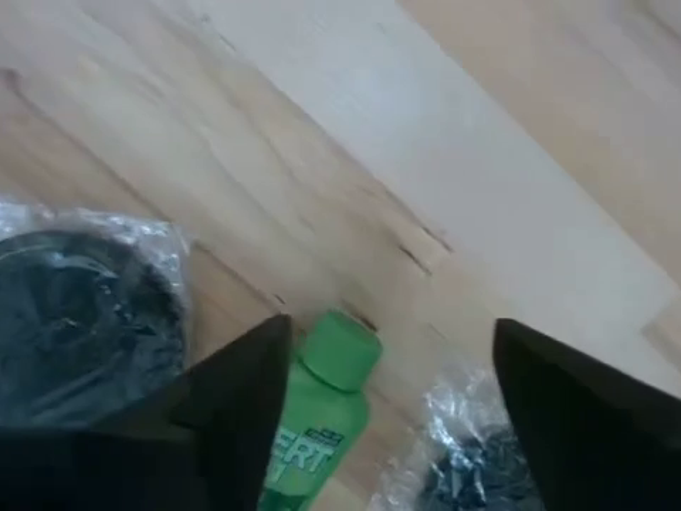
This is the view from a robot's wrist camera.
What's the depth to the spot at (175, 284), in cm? It's 15.3 centimetres away.
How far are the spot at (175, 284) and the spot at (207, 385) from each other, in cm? It's about 9.0 centimetres.
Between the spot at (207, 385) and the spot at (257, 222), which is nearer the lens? The spot at (207, 385) is nearer the lens.
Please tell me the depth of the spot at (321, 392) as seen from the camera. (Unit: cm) Looks like 13.6 centimetres.
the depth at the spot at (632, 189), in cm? Depth: 15.4 centimetres.
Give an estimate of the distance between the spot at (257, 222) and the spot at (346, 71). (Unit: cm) Best guess: 5.6 centimetres.
